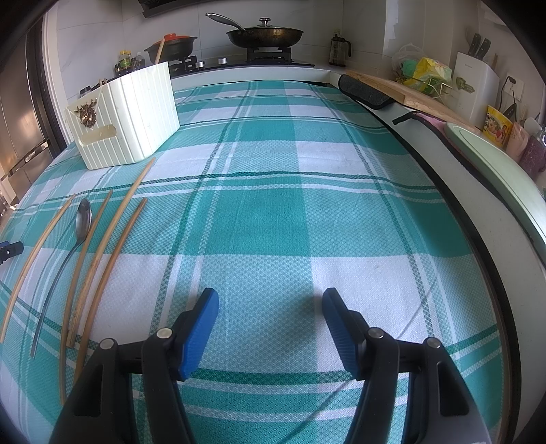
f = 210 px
camera to the point at (120,237) distance pls
In centimetres, please. Just the number.
15.3
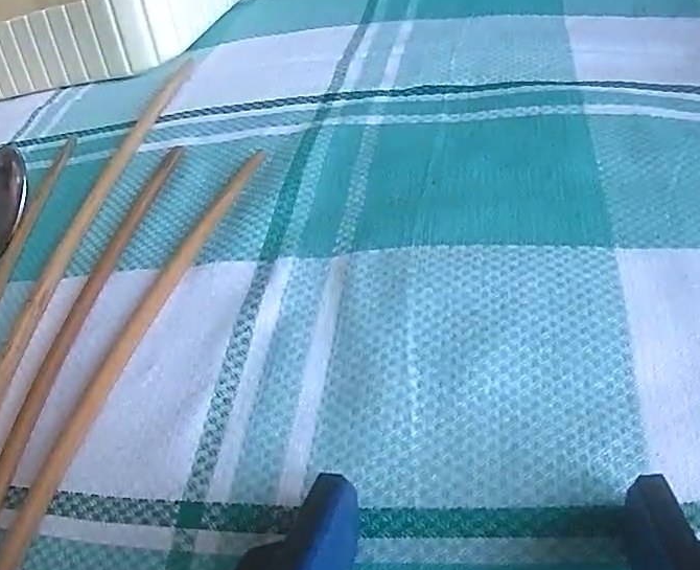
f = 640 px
camera to the point at (345,94) distance pls
In centimetres, please. Just the number.
25.6
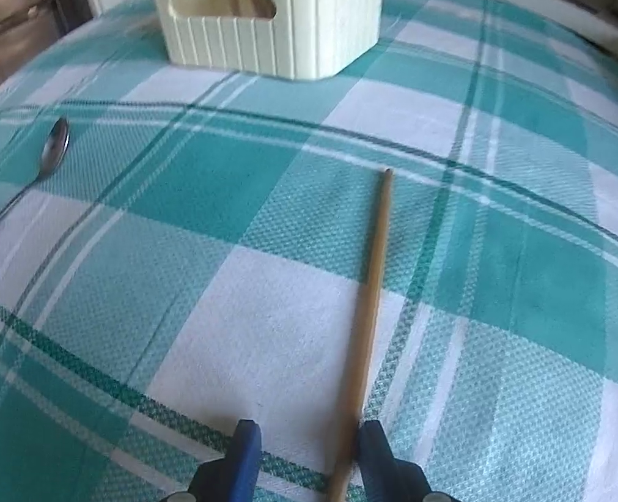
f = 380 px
camera to the point at (49,182) distance pls
In centimetres, please. Just the number.
20.9
